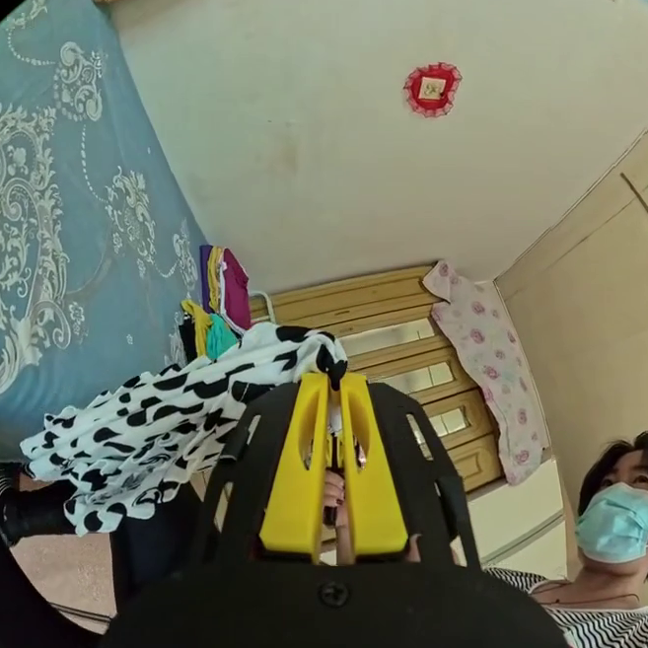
Depth estimate for the surface at x=360, y=327, please. Measure in cm. Roughly is fine. Reply in plain English.
Answer:
About 230 centimeters.
distance from camera to the surface at x=172, y=324 in cm? Roughly is fine. Reply in plain English.
Answer:
Roughly 86 centimeters from the viewpoint.
Would the surface at x=433, y=382 be more than 100 centimeters from the camera in this shot? Return a boolean.
Answer:
true
Check: the surface at x=396, y=160 nearer than 300 centimeters to camera? Return a boolean.
Answer:
true
What distance is the surface at x=405, y=266 from the camera at in cm? Roughly is fine. Reply in plain English.
Answer:
Around 255 centimeters.
Estimate depth: the surface at x=520, y=245. Measure in cm. Roughly is fine. Reply in plain English.
Answer:
It's 248 centimeters away.
